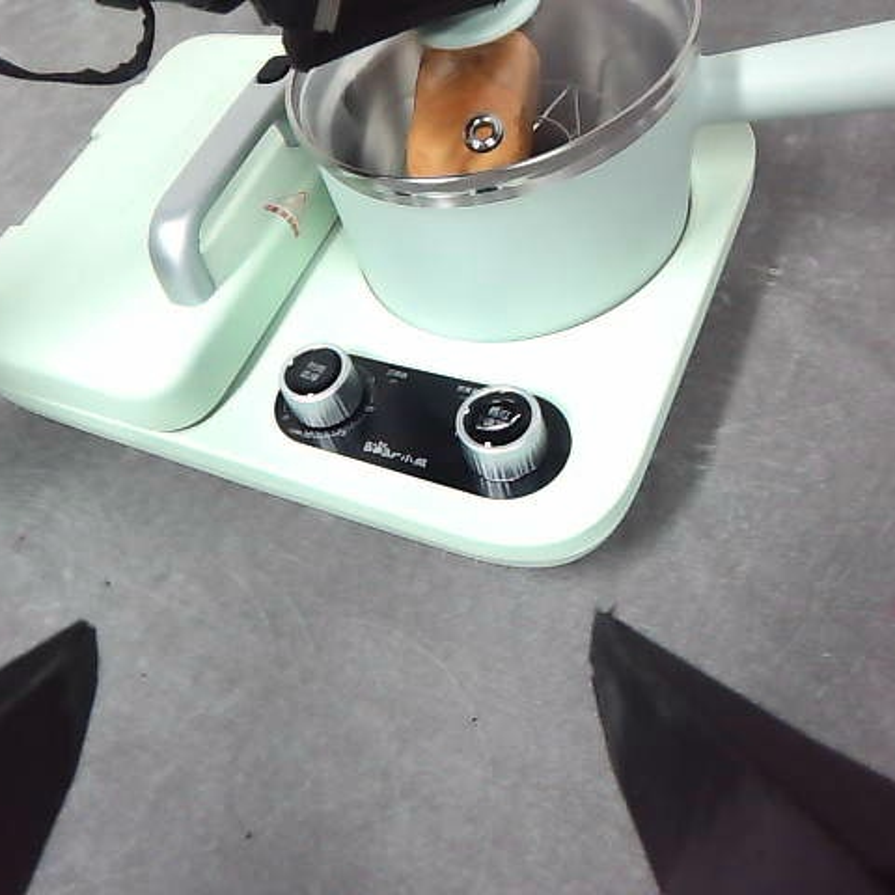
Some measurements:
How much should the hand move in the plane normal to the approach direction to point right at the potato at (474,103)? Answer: 5.0 centimetres right, 7.7 centimetres up
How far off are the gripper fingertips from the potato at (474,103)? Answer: approximately 26.4 centimetres
